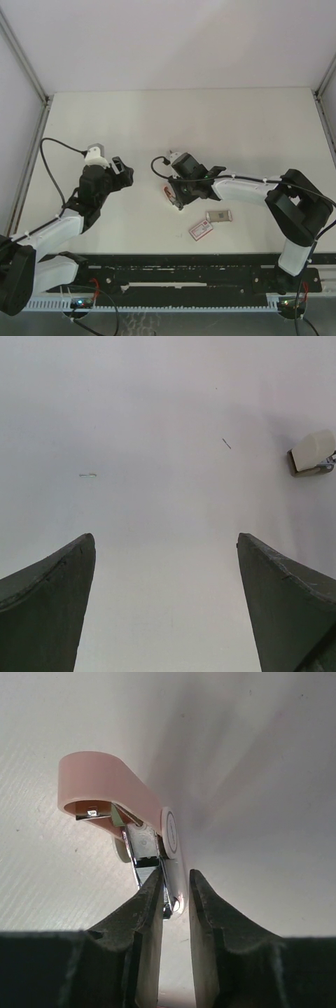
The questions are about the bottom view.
Prompt: please estimate depth for the spot at pixel (264, 865)
Tell me briefly.
Response: The camera is 15.9 centimetres from the spot at pixel (264, 865).

Prompt: Length of the straight line joining the spot at pixel (24, 898) and the spot at pixel (253, 750)? Tell me briefly.
Response: They're about 16.5 centimetres apart.

Prompt: how far the stapler seen at (103, 784) from the spot at pixel (117, 904)
Tell me briefly.
Response: 11.0 centimetres or so.

Prompt: Estimate the camera's range to the spot at pixel (94, 791). Tell me briefly.
Response: Roughly 8.9 centimetres.

Prompt: Of the spot at pixel (62, 829) and the stapler seen at (103, 784), which one is farther from the camera? Tell me briefly.
Response: The spot at pixel (62, 829), I'd say.

Prompt: Distance of the spot at pixel (117, 904) from the lens? Tell me briefly.
Response: Roughly 18.4 centimetres.

Prompt: I'd like the distance from the camera to the spot at pixel (238, 812). Tell me briefly.
Response: Its depth is about 15.4 centimetres.

